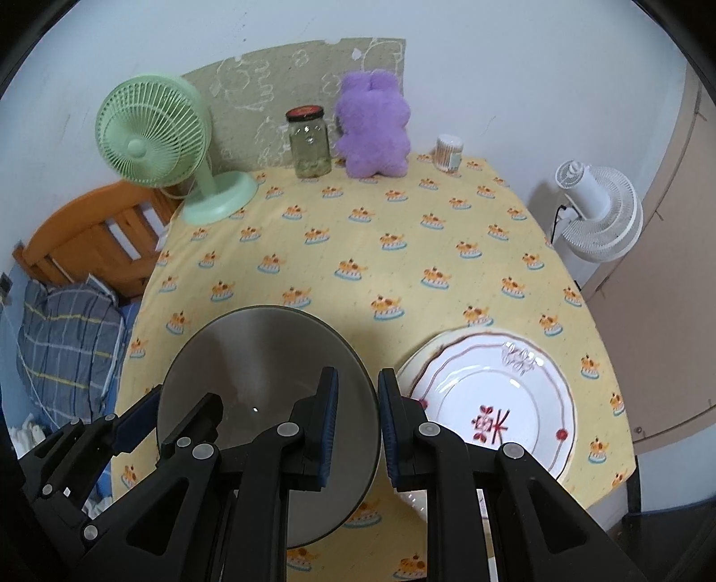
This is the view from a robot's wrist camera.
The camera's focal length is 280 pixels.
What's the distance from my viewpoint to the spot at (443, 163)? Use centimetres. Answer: 50.1 centimetres
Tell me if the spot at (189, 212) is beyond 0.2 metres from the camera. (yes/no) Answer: yes
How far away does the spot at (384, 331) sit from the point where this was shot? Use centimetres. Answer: 32.0 centimetres
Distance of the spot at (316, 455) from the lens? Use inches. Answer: 2.8 inches
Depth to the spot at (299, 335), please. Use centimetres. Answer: 14.6 centimetres
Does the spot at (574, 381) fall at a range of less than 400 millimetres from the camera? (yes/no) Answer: yes
